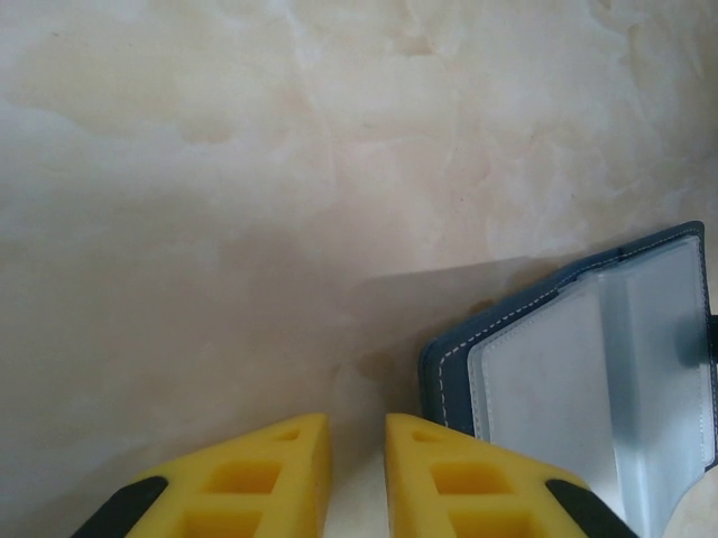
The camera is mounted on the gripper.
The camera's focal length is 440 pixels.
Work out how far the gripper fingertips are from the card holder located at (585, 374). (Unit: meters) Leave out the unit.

0.071

